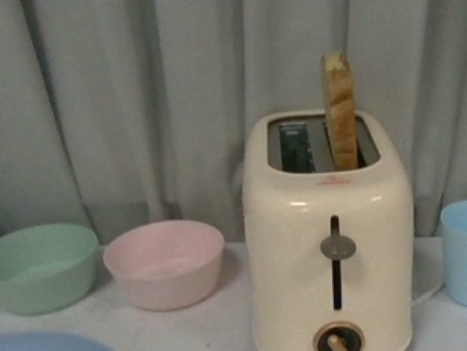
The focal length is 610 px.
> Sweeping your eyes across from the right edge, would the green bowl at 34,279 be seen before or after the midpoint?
After.
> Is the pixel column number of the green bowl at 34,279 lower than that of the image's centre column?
Yes.
